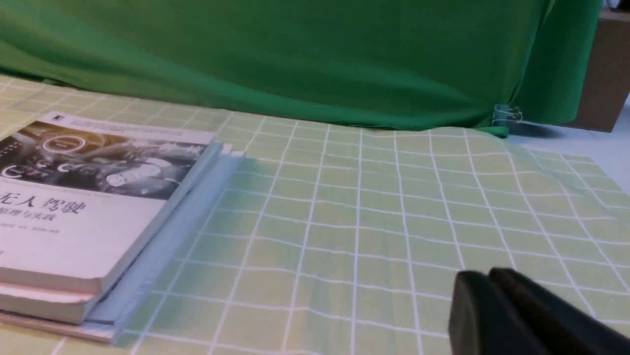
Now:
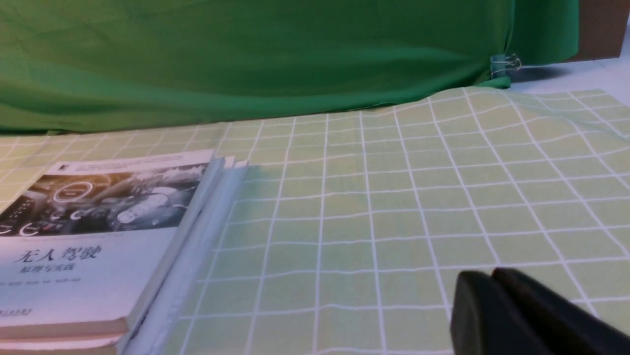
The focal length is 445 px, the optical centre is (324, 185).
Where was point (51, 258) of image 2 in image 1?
[31, 205]
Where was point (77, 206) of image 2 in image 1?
[66, 159]
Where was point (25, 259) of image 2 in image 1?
[4, 200]
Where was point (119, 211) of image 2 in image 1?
[109, 173]
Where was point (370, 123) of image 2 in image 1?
[369, 142]
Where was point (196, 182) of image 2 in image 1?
[192, 161]
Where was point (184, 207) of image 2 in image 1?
[176, 182]
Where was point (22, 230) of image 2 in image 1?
[5, 171]
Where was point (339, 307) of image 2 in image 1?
[314, 312]
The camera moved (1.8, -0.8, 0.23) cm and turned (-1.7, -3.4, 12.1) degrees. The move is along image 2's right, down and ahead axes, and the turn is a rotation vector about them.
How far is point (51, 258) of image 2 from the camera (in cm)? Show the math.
In image 1: (31, 205)
Lens distortion: small
Without the rotation = (31, 205) rotated by (1.7, 3.4, -12.1) degrees = (77, 247)
Parallax in x = 77 − 51 = 26 px
Pixels from centre = 77 − 324 = -247 px
Depth = (focal length × move right − pixels from centre × move ahead) / parallax = (445 × 1.8 − (-247) × 0.23) / 26 = (801 − (-56.81)) / 26 = 857.81 / 26 = 33.0 cm
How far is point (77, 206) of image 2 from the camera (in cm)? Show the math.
In image 1: (66, 159)
Lens distortion: small
Without the rotation = (66, 159) rotated by (1.7, 3.4, -12.1) degrees = (99, 197)
Parallax in x = 99 − 77 = 22 px
Pixels from centre = 99 − 324 = -225 px
Depth = (focal length × move right − pixels from centre × move ahead) / parallax = (445 × 1.8 − (-225) × 0.23) / 22 = (801 − (-51.75)) / 22 = 852.75 / 22 = 38.8 cm
